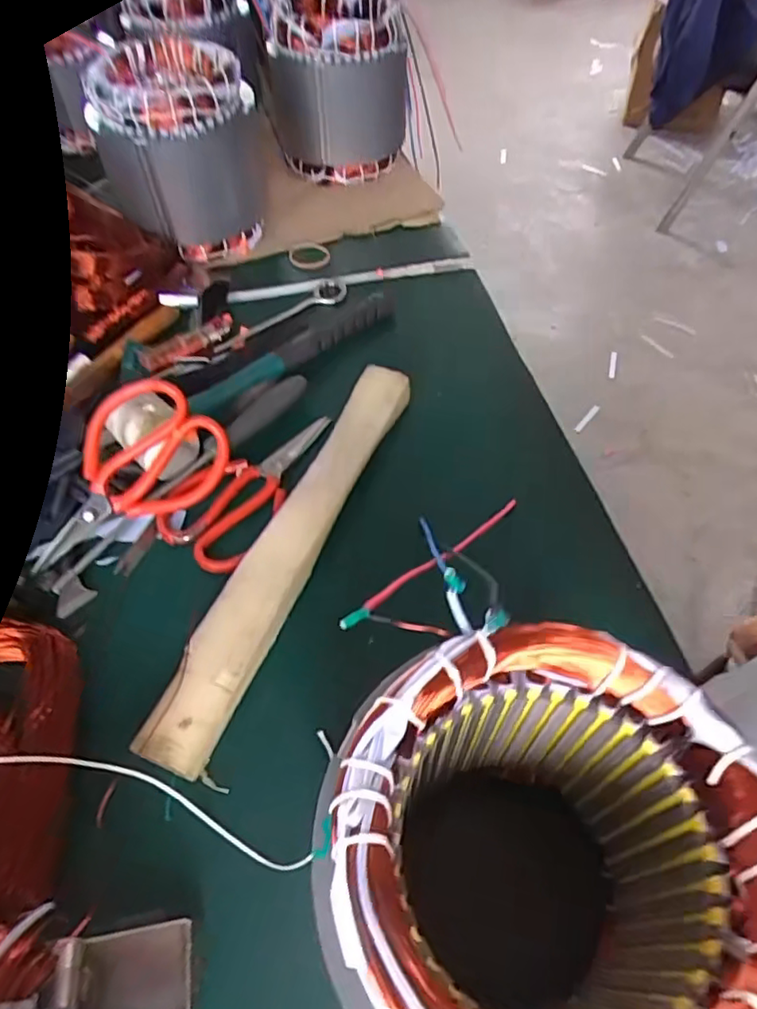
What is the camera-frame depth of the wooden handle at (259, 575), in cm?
43.5
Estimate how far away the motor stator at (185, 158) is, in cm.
61.1
